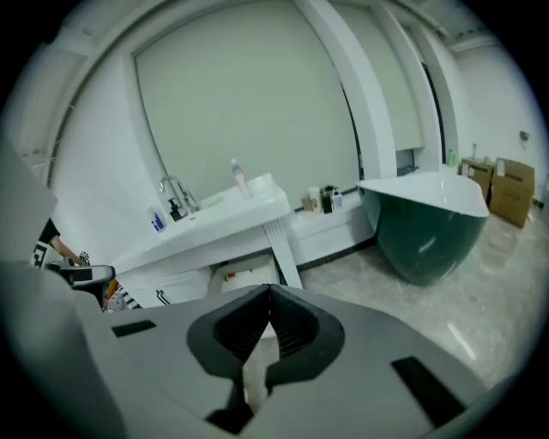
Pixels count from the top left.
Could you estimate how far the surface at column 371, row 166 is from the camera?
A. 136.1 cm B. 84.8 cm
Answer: B.
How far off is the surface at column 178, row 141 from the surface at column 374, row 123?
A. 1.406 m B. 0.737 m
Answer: A.
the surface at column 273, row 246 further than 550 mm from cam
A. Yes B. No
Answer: B.
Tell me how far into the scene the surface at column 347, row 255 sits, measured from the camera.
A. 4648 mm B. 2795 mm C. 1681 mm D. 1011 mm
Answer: D.
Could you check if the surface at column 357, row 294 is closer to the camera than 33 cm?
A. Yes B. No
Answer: B.
